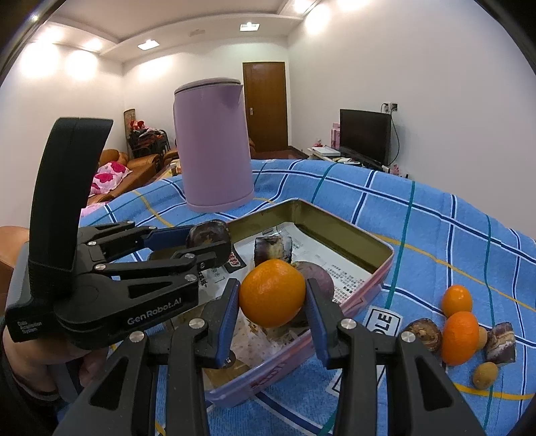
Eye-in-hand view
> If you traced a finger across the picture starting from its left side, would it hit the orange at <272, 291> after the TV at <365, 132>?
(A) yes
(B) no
(B) no
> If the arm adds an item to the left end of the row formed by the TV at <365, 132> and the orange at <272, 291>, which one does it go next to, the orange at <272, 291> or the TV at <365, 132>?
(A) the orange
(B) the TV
(A) the orange
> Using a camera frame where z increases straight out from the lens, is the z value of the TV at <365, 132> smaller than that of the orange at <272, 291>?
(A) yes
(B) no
(B) no
